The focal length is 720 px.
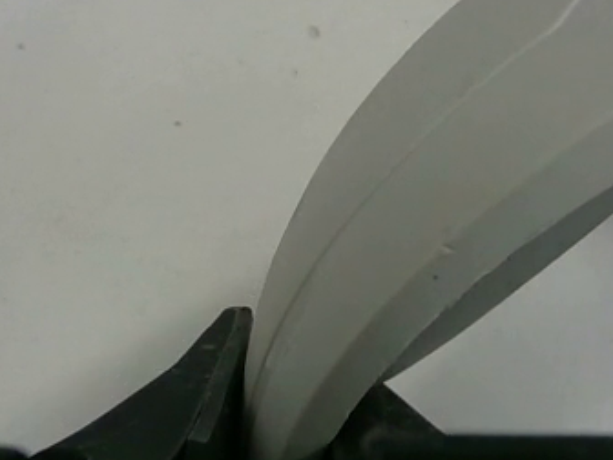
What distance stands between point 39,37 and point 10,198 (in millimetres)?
99

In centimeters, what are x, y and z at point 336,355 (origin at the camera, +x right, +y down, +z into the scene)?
(0.4, 1.5, 8.3)

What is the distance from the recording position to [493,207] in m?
0.070

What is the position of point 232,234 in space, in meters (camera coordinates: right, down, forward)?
(-0.043, 0.003, 0.419)

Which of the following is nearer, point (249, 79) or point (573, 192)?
point (573, 192)

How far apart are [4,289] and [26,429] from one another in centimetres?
8.3

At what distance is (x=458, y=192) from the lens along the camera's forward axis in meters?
0.075

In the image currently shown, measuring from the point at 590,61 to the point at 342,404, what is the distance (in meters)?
0.047

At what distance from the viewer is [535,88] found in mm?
74

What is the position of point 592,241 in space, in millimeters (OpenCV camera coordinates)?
(166, 7, 412)

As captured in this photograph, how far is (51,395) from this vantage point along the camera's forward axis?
41.4cm

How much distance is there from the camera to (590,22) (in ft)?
0.245

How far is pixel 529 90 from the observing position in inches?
2.94

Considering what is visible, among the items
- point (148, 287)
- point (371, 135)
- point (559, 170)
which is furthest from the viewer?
point (148, 287)

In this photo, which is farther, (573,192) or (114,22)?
(114,22)

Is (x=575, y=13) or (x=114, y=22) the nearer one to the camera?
(x=575, y=13)

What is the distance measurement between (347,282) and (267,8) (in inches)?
14.77

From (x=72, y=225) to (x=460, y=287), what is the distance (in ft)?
1.248

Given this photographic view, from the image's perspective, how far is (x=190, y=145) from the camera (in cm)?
42.5

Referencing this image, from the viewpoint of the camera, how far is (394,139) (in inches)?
3.52

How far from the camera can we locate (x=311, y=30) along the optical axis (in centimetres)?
42.9

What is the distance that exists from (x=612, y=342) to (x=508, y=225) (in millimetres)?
374

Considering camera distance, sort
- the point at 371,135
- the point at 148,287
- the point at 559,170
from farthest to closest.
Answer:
1. the point at 148,287
2. the point at 371,135
3. the point at 559,170
